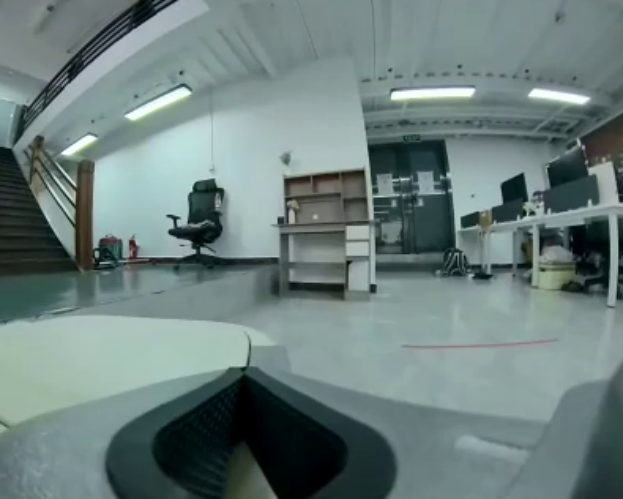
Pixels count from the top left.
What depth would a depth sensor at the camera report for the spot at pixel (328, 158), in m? 2.67
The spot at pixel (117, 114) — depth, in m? 2.78
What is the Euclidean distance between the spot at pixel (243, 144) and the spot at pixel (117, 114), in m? 2.44
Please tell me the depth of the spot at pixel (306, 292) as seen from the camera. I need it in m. 2.61
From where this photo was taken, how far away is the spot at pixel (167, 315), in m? 1.00
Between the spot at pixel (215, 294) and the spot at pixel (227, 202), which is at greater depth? spot at pixel (227, 202)
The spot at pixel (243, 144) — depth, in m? 2.83
